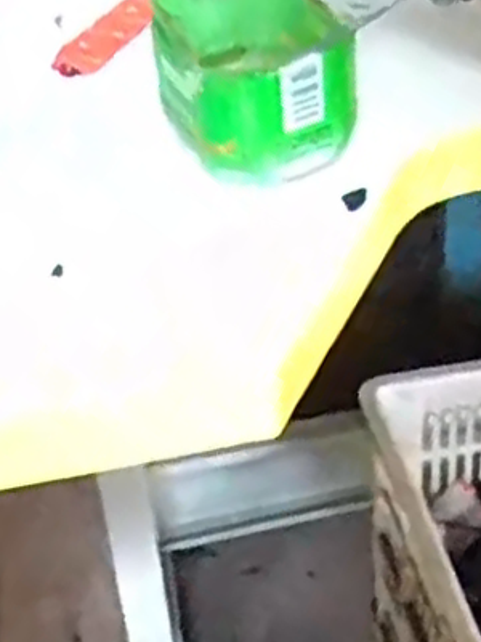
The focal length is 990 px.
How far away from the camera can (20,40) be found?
56.4 cm

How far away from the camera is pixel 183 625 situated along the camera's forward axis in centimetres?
108.6

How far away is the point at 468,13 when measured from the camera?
529mm

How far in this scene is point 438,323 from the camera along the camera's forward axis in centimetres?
166.6

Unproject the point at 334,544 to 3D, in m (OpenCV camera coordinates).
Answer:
(0.103, 0.241, 1.112)

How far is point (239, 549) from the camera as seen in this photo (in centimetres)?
112.2

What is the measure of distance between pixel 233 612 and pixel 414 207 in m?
0.724

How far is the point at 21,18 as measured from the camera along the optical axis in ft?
1.905

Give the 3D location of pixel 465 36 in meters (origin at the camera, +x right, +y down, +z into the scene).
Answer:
(0.119, -0.150, 0.510)

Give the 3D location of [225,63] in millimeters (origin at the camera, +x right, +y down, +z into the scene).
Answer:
(-7, -126, 477)

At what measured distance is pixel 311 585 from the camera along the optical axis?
3.635 feet

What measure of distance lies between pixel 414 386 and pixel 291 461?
0.492 ft

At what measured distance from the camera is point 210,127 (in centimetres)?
40.7

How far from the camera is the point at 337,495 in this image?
40.47 inches
